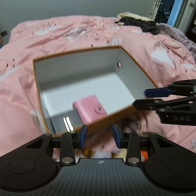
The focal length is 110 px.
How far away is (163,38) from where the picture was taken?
0.622 m

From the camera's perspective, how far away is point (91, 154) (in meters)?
0.250

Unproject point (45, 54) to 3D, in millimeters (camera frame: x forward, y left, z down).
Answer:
(406, 219, -183)

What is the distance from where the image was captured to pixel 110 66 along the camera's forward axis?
44.0 cm

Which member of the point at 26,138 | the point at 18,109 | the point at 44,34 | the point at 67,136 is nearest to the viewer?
the point at 67,136

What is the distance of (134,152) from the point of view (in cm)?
6.8

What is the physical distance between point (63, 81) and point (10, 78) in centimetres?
18.2

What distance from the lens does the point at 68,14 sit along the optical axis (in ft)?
4.633

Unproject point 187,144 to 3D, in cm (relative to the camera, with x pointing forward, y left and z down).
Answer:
(24.3, -27.7, 14.1)

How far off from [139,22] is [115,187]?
1.081 metres

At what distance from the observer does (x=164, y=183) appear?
0.035m

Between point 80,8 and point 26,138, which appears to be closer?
point 26,138

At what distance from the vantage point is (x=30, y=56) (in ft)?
1.229

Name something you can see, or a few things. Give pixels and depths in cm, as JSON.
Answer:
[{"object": "pink wallet", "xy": [90, 108], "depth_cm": 32.0}]

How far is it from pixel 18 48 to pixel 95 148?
0.608 meters

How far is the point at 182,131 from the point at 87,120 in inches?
11.88

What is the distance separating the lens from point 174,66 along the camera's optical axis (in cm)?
34.0
